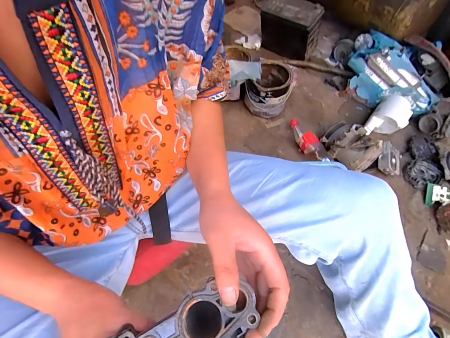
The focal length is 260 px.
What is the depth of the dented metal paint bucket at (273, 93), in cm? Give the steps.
Edges: (271, 62), (270, 118)
True size ~ 21.0 cm
Size in pixels = sqrt((271 - 270)**2 + (118 - 62)**2) = 56 px
Distance from the camera = focal length * true size / size in pixels = 260 * 21.0 / 56 = 97.5 cm
